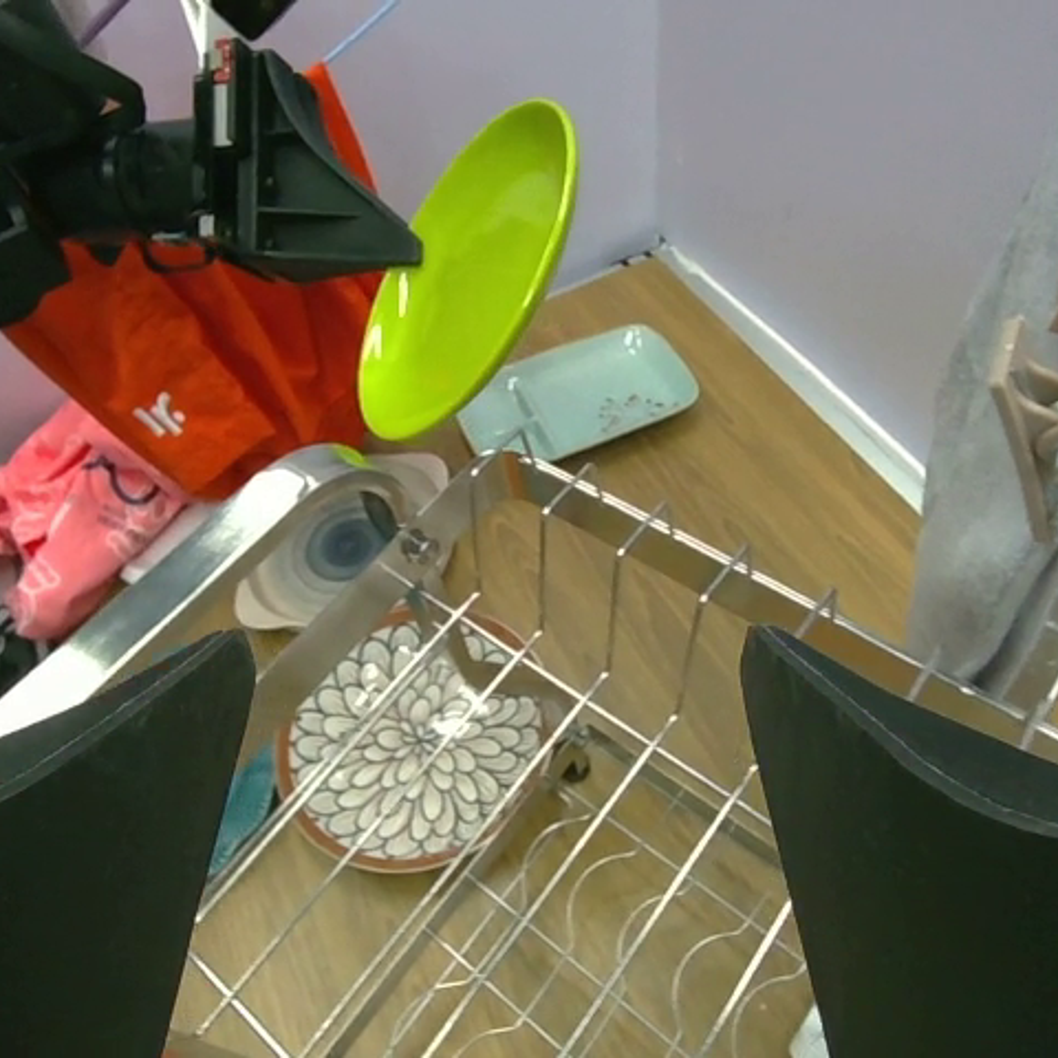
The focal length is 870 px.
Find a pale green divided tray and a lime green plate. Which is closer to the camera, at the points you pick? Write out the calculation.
Pale green divided tray: at (594, 391), depth ≈ 83.9 cm
Lime green plate: at (446, 320), depth ≈ 36.8 cm
Comparison: 36.8 < 83.9
Answer: lime green plate
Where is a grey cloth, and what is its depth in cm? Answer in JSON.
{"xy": [979, 567], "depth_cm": 25.2}
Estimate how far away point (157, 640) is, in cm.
24.0
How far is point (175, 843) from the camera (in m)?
0.12
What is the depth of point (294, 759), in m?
0.64
